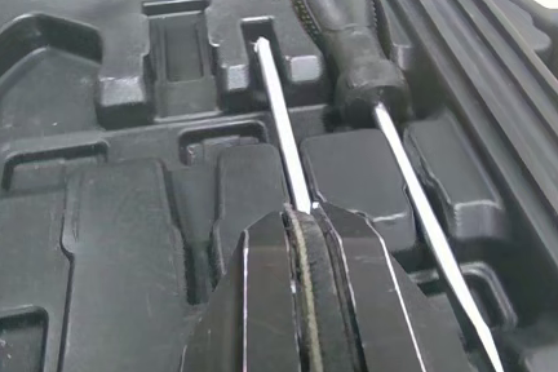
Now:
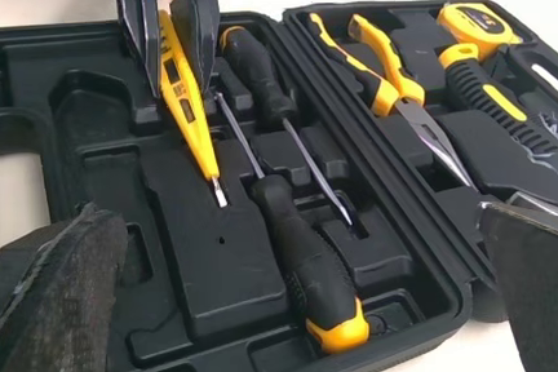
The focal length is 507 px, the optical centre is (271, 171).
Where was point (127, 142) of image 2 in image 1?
[88, 139]
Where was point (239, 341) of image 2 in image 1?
out of view
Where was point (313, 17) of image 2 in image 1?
out of view
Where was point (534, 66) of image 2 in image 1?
out of view
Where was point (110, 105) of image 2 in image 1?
[82, 72]
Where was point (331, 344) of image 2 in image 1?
out of view
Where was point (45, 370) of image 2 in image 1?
on the gripper
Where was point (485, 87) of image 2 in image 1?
out of view
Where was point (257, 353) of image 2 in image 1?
out of view
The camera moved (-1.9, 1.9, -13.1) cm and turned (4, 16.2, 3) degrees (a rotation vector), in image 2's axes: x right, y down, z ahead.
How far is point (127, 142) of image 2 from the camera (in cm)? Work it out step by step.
Match in image 1: (88, 139)
Lens distortion: small
Without the rotation = (88, 139) rotated by (-4, -16.2, -3) degrees = (-98, 188)
Shift in x = -98 - 127 = -225 px
Pixels from centre = -98 - 271 = -369 px
Depth = (focal length * move right - pixels from centre * move ahead) / shift = (507 * (-1.9) - (-369) * (-13.1)) / (-225) = (-963.3 - 4833.9) / (-225) = -5797.2 / (-225) = 25.8 cm
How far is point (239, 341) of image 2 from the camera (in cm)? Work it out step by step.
Match in image 1: out of view, so can't triangulate
Depth ~ 19.3 cm
